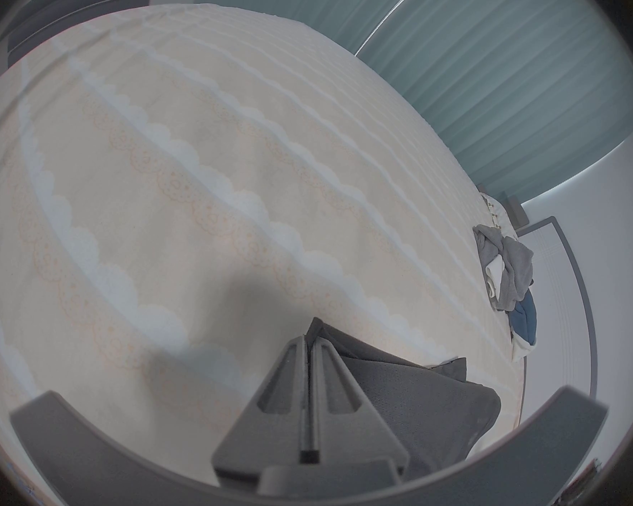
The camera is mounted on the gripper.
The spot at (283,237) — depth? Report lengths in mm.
It's roughly 107 mm from the lens.
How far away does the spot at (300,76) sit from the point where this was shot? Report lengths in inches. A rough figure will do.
About 8 in.
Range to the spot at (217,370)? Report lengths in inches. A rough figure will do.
Somewhere near 3 in.
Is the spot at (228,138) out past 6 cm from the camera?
Yes
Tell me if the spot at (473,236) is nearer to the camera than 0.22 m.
No
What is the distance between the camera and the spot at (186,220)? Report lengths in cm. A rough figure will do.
About 8 cm.
